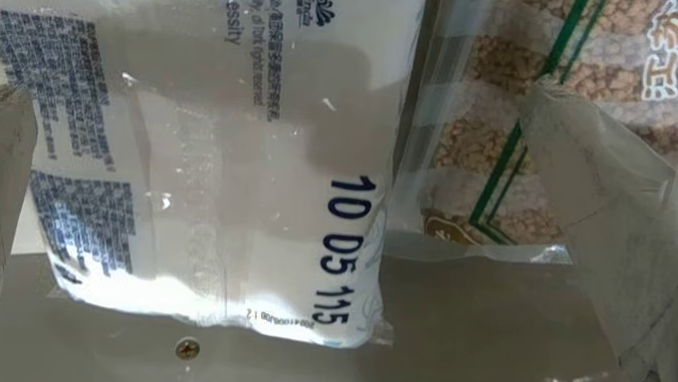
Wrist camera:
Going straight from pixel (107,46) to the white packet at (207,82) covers 21 mm.
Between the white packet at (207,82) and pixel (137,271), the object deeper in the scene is pixel (137,271).
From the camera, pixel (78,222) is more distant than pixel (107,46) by 38 mm.
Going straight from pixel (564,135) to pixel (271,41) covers 52 mm.
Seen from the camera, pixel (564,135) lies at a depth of 112 mm.
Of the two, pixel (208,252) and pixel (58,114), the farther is pixel (208,252).
